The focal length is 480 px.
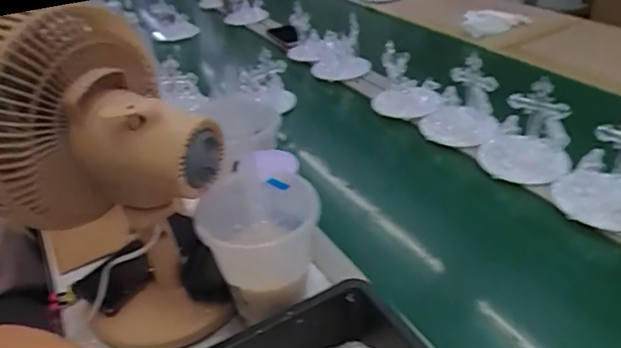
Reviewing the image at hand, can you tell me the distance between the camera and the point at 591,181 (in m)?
0.669

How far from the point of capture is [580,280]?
0.704 m

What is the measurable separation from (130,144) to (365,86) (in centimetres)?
69.5

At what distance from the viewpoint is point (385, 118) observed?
93.2 cm

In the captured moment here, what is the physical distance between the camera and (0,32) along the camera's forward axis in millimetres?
375

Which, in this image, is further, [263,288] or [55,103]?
[263,288]

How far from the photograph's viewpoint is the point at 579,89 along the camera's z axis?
69.8 centimetres

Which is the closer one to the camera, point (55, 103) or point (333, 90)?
point (55, 103)

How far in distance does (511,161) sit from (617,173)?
14.0 centimetres

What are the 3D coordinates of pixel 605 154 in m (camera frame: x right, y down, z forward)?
(0.404, -0.027, 0.661)

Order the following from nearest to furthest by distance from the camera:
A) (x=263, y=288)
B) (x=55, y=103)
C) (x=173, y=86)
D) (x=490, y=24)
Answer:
(x=55, y=103), (x=263, y=288), (x=173, y=86), (x=490, y=24)

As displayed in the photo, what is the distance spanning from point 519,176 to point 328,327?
44.1 centimetres

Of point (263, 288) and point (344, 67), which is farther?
point (344, 67)

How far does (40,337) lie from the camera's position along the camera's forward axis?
0.331m

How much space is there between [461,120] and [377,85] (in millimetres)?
241

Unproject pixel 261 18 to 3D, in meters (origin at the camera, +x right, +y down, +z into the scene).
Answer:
(-0.154, -0.483, 1.499)

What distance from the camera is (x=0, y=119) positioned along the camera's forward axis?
0.385 metres

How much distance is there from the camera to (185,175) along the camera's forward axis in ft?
1.378

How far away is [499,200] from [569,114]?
188mm

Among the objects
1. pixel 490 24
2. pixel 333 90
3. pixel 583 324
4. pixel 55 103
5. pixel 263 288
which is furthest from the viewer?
pixel 490 24

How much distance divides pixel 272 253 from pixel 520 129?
50.8 cm

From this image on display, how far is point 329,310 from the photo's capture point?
452 mm

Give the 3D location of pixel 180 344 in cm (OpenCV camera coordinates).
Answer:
(-13.9, 18.3, 51.2)
